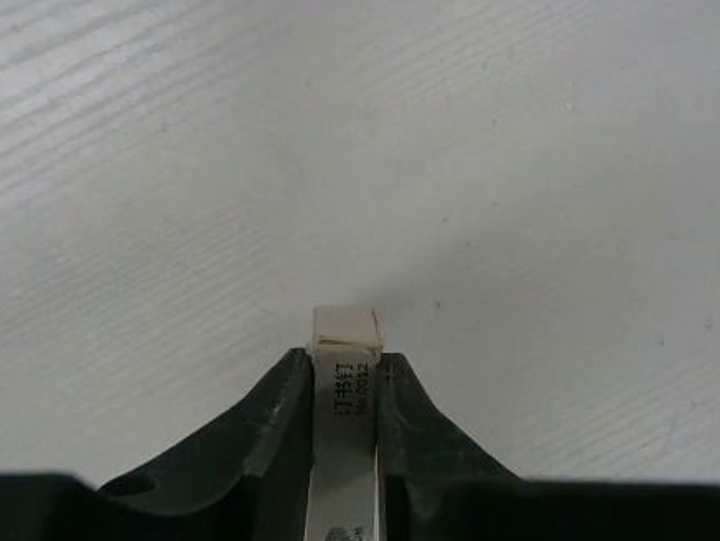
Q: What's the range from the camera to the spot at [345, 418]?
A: 0.142m
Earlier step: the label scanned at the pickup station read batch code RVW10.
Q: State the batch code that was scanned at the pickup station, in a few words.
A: Batch code RVW10
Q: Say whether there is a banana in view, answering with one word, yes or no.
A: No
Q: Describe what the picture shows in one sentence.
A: Two black gripper fingers pinch a narrow, light-coloured box with Chinese characters on it, over a whitish surface with faint grain lines and small specks.
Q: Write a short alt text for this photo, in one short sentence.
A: A dark gripper holds a small printed box above a pale surface.
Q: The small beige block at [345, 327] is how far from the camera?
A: 0.152m
